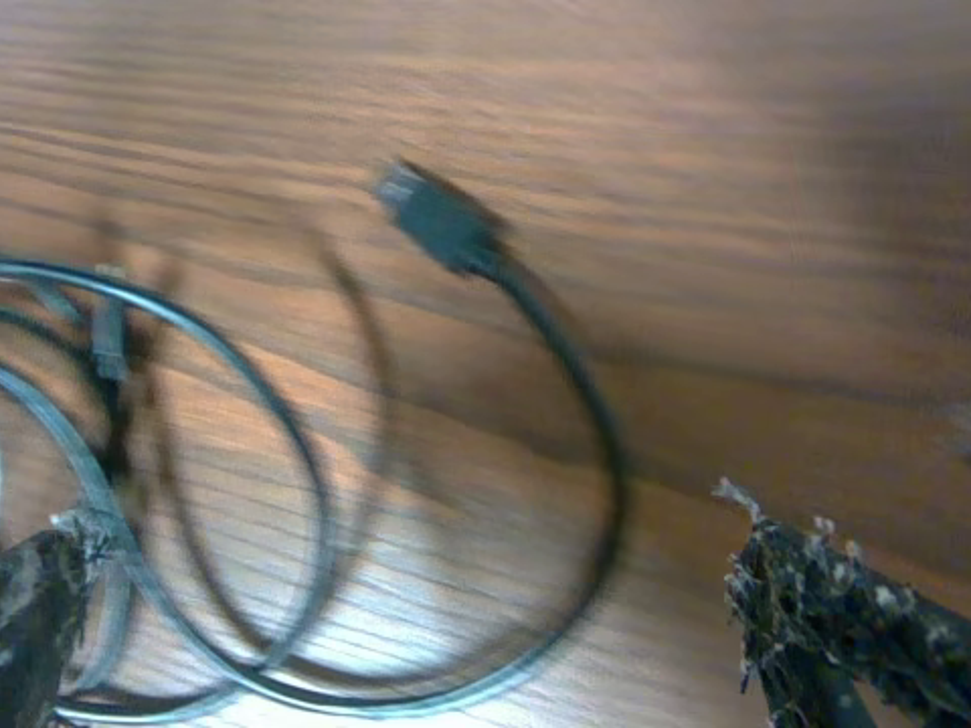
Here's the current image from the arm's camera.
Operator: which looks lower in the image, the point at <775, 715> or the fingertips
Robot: The point at <775, 715>.
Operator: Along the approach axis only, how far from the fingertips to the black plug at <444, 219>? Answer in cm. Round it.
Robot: 10 cm.
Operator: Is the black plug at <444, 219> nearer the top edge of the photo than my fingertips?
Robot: Yes.
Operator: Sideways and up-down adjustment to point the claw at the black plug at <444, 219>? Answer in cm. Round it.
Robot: Right: 1 cm, up: 3 cm.
